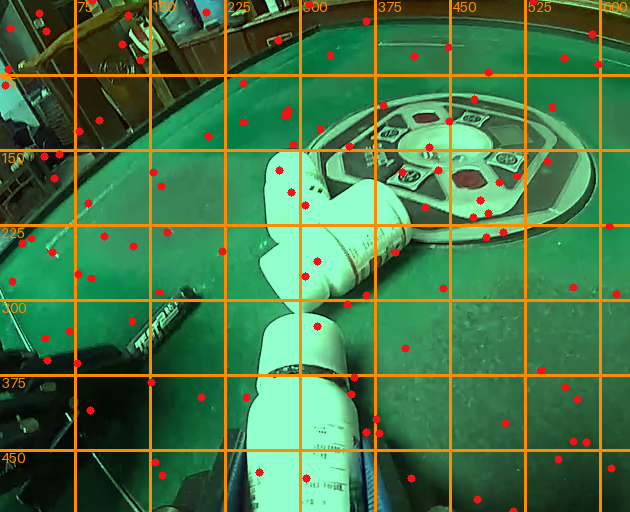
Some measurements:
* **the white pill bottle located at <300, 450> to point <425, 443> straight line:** 5.1cm.
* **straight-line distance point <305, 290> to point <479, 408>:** 8.1cm.
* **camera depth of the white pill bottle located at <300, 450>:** 9.2cm.
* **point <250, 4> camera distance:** 143.0cm.
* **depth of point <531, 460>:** 10.3cm.
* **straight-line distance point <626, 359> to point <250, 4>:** 175.9cm.
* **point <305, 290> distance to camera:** 16.1cm.
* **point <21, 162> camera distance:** 251.2cm.
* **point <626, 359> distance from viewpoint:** 11.6cm.
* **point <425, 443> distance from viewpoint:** 11.9cm.
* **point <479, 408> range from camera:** 12.2cm.
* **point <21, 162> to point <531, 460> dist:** 350.1cm.
